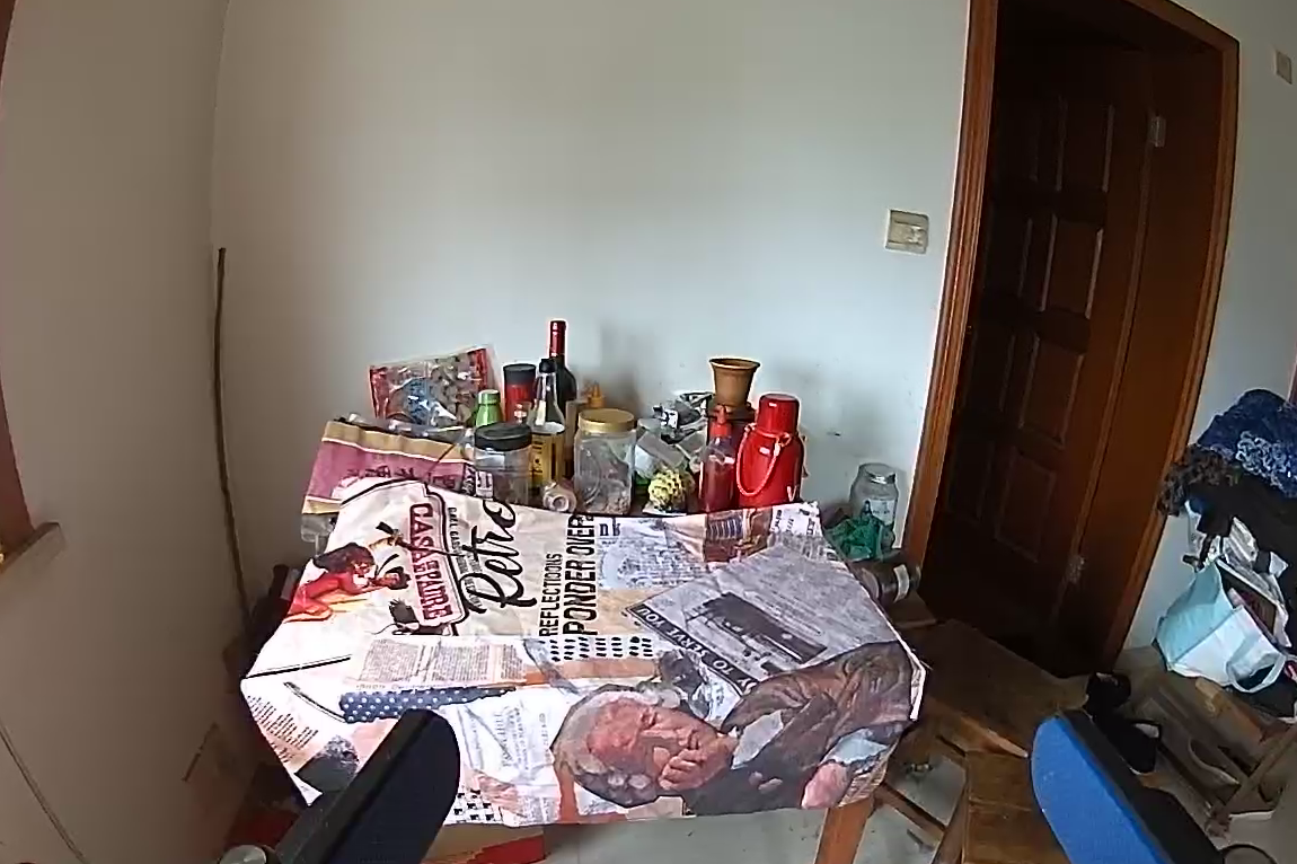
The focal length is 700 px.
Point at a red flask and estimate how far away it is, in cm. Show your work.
Position in the image: (773, 442)
Edge pixels: (769, 394), (769, 504)
Size in the image = 504 − 394 = 110 px
Physical size ≈ 16.9 cm
Depth = focal length × physical size ÷ size in the image = 700 × 16.9 ÷ 110 = 107.5 cm
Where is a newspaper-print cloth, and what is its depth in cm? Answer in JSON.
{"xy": [609, 667], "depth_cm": 71.5}
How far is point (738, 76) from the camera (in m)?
1.087
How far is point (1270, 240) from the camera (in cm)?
141.8
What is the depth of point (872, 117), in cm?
116.2
